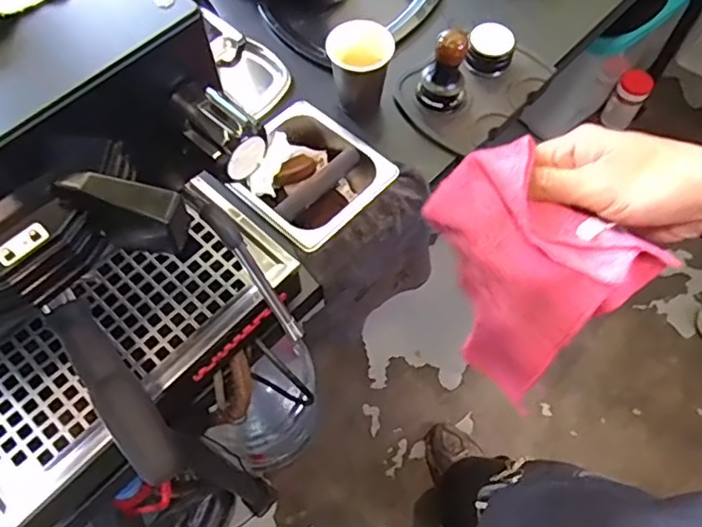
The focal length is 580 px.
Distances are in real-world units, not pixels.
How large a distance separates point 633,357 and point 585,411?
208 mm

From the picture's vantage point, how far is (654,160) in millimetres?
349

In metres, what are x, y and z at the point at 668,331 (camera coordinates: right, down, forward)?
(0.866, 0.185, 1.588)

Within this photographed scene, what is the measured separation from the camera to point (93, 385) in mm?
376

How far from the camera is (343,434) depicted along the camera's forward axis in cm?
139.7

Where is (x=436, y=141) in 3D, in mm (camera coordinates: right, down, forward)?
(109, -155, 739)

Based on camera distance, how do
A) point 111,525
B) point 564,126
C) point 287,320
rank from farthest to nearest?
point 564,126 → point 111,525 → point 287,320

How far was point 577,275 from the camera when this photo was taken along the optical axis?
0.368m

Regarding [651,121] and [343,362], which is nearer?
[343,362]

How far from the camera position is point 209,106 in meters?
0.333

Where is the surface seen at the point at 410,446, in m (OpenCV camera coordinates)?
(0.152, 0.468, 1.487)

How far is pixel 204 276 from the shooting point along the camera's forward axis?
55.4cm

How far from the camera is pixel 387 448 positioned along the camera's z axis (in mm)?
1484

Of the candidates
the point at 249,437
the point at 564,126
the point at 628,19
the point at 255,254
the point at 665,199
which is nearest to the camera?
the point at 665,199

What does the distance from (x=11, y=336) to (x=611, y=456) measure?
1.436 metres

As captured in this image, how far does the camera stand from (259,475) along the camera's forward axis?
4.586ft

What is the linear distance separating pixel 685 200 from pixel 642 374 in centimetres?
139.4

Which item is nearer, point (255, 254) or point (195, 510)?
point (255, 254)

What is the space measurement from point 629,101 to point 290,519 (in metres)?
1.566

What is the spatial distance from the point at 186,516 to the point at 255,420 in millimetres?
218

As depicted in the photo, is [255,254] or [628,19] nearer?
[255,254]

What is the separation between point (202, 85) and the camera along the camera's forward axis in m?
0.348

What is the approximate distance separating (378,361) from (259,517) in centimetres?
48.4
